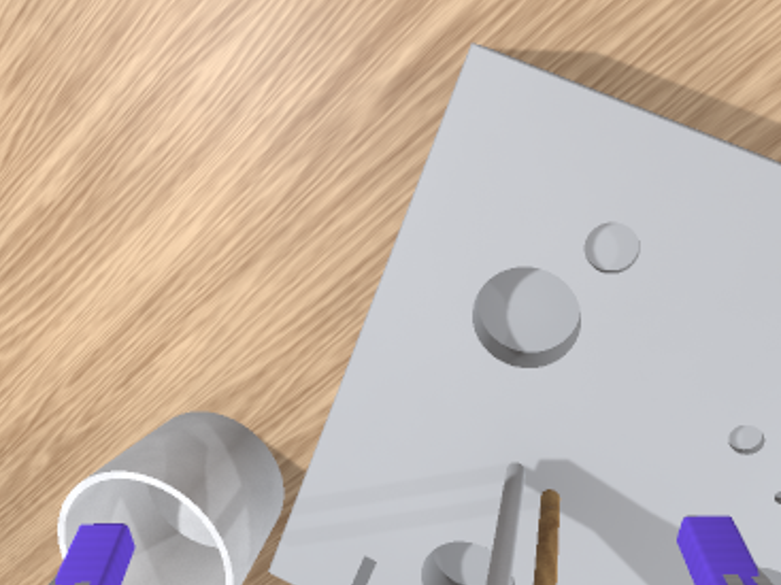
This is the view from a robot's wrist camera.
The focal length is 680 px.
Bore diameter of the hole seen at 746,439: 0.010 m
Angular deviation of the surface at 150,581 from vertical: 4 degrees
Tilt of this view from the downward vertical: 23 degrees
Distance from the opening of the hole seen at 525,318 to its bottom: 0.013 m
